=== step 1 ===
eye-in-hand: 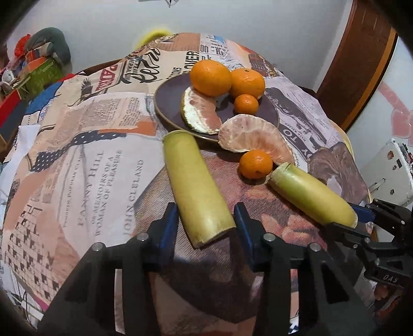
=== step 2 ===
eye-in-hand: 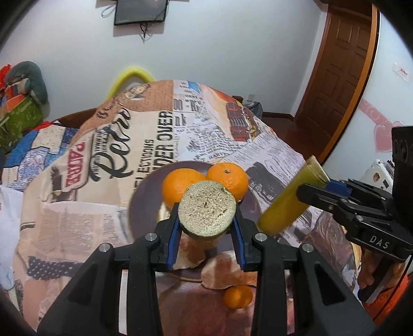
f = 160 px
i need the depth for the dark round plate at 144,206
8.1 in
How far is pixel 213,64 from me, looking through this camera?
50.0 in
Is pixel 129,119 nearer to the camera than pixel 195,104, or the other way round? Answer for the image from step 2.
pixel 129,119
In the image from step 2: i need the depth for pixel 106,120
16.9 in
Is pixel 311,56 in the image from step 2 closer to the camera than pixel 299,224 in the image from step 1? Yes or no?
no
